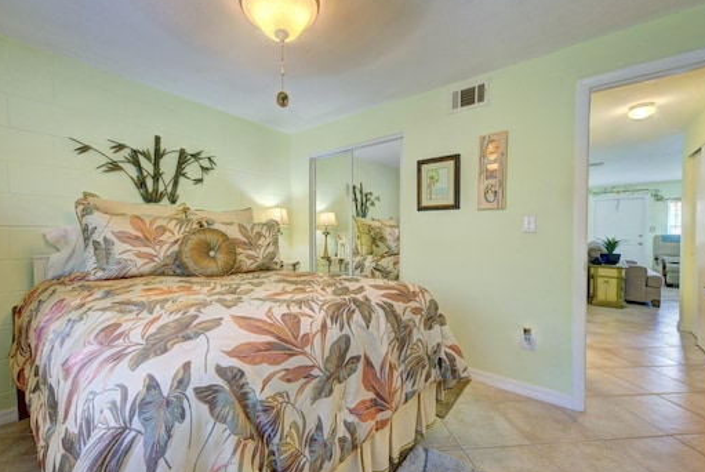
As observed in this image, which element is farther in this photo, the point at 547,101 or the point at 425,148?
the point at 425,148

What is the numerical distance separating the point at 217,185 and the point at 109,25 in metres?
1.37

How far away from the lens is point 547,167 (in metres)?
2.08

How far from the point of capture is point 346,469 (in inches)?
44.5

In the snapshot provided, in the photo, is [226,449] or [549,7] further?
[549,7]

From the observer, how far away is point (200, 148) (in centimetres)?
266

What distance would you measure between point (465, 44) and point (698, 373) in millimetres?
3045

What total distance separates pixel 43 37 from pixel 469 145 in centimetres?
286

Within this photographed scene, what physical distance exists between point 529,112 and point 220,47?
2085 millimetres

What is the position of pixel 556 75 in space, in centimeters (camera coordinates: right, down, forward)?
(132, -105, 203)

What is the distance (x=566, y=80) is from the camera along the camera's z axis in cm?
200

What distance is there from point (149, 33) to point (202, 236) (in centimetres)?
122

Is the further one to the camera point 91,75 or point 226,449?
point 91,75

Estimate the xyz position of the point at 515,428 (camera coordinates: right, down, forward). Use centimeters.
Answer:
(90, 108, 177)

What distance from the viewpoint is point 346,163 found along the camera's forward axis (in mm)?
3155

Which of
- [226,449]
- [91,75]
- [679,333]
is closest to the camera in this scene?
[226,449]

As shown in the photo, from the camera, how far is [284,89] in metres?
2.45

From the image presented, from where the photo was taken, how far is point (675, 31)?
1701 millimetres

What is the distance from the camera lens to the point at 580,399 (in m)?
1.97

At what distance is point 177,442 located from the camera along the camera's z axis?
23.0 inches

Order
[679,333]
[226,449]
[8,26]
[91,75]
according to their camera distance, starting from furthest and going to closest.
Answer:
[679,333] > [91,75] > [8,26] > [226,449]

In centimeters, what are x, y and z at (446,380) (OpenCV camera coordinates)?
(49, 76, 165)

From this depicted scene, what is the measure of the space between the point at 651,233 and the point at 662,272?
1.38 metres
